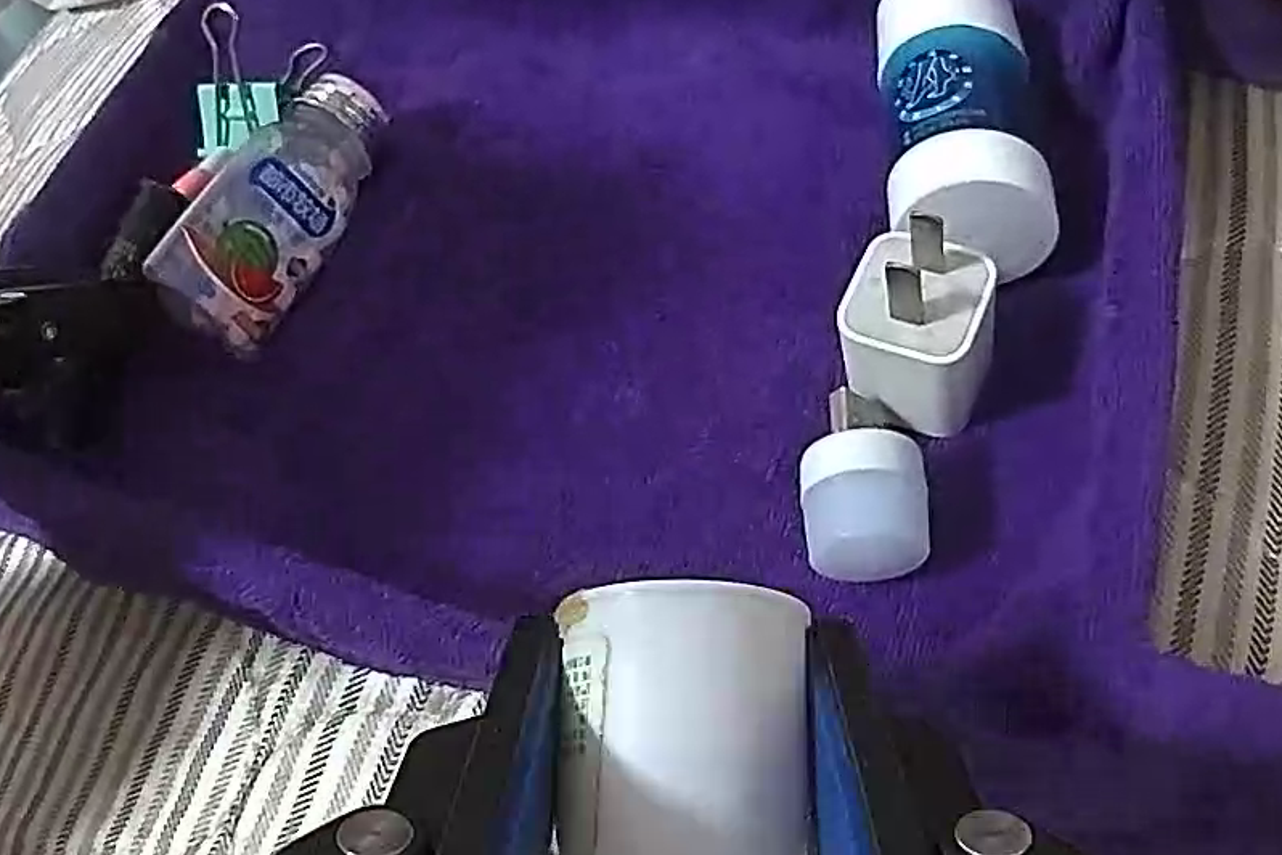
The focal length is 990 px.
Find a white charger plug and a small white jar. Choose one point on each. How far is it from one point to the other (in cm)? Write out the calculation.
White charger plug: pixel (913, 333), depth ≈ 17.8 cm
Small white jar: pixel (865, 500), depth ≈ 17.1 cm
Offset in the image plane ≈ 3.1 cm
Depth offset = 17.8 - 17.1 = 0.7 cm
Total distance = √(offset in the image plane² + depth offset²) = √(3.1² + 0.7²) = 3.2 cm
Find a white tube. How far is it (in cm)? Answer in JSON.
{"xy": [685, 730], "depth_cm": 9.8}
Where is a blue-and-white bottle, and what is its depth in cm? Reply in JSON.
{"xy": [963, 121], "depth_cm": 19.3}
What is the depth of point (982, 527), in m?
0.184
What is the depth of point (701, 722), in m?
0.099
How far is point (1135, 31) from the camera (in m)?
0.203
